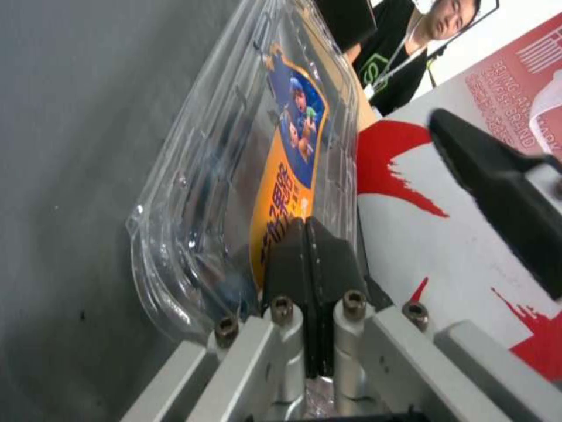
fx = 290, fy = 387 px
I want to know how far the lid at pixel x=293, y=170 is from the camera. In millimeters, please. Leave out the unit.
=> 161
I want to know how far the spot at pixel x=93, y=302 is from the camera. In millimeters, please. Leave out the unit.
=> 78
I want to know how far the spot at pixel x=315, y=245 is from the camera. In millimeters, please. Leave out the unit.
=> 126
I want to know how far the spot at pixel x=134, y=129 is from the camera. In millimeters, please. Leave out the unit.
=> 105
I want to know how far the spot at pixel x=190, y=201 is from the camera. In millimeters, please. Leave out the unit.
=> 122
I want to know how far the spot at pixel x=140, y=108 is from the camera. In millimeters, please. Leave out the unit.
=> 110
